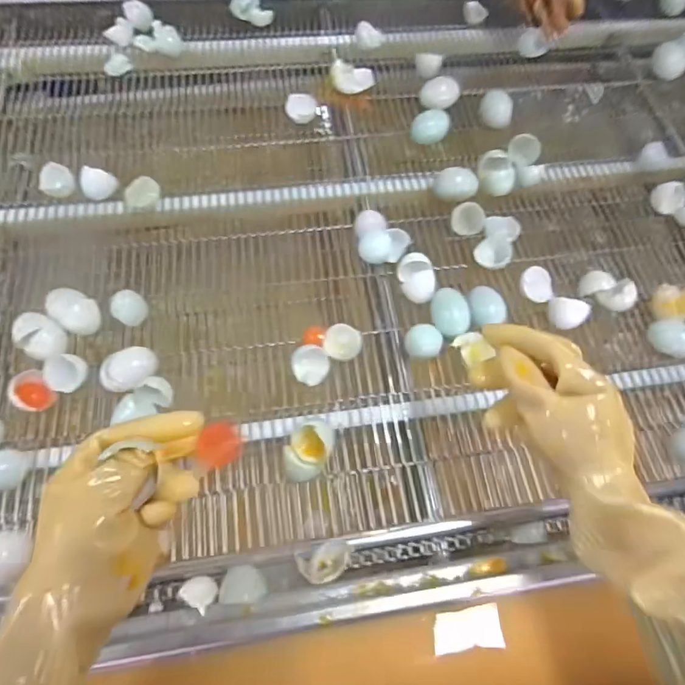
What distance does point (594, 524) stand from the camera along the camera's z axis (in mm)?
333

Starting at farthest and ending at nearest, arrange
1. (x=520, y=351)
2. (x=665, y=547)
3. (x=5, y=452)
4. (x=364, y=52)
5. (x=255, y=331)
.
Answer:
(x=364, y=52)
(x=255, y=331)
(x=5, y=452)
(x=520, y=351)
(x=665, y=547)

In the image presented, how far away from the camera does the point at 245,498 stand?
0.511 meters

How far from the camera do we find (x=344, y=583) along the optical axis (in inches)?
17.20

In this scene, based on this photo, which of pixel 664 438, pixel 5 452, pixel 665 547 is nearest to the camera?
pixel 665 547

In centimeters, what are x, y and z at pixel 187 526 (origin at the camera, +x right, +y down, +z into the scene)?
(-16.1, 19.2, 49.4)

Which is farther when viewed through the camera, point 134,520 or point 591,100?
point 591,100

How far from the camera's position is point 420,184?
0.690 metres

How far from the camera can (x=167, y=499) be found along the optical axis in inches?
12.78

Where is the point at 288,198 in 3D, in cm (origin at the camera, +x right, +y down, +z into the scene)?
(-7.7, -20.5, 67.3)

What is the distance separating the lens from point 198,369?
2.290ft

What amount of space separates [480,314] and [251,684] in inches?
17.26

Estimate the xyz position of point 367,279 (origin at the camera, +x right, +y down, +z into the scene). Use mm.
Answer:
(34, -84, 630)

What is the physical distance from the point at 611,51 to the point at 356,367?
80.7 cm

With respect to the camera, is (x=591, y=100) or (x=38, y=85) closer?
(x=38, y=85)

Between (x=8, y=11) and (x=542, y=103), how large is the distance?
3.218ft

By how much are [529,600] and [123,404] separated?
1.427 ft

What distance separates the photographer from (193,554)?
48.8cm

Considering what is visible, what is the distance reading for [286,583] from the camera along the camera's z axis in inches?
17.03

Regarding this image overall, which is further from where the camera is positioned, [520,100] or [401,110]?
[520,100]

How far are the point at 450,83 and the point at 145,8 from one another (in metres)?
0.508

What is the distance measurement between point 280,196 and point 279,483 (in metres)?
0.393

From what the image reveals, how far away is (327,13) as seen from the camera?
2.682 feet
